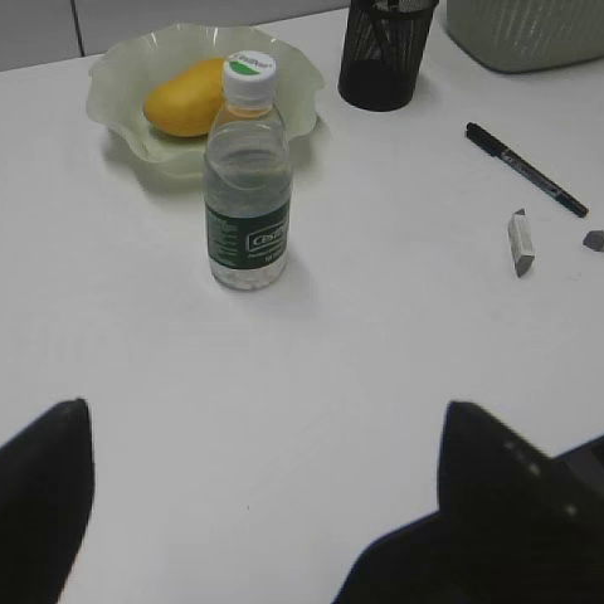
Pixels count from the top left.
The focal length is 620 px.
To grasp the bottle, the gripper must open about 5.3 cm.
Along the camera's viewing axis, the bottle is 37.8 cm out.
